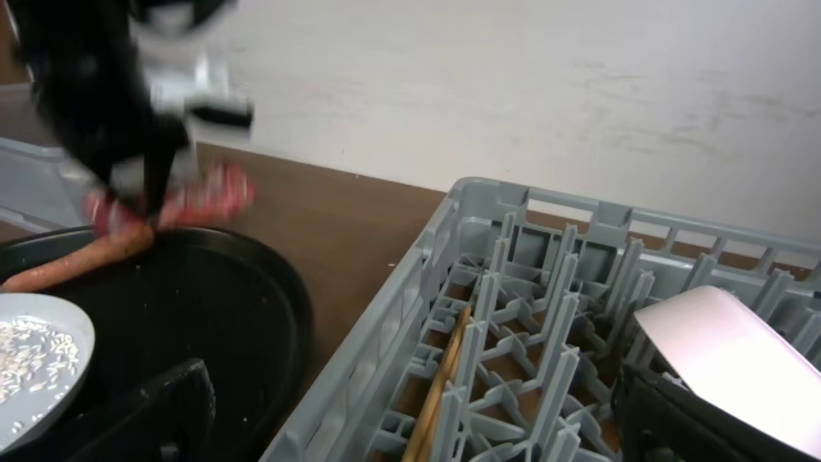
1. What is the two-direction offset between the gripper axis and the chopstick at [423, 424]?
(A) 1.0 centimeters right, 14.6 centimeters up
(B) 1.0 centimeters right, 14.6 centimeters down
(B)
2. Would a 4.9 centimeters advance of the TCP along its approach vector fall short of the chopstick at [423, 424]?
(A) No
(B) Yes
(B)
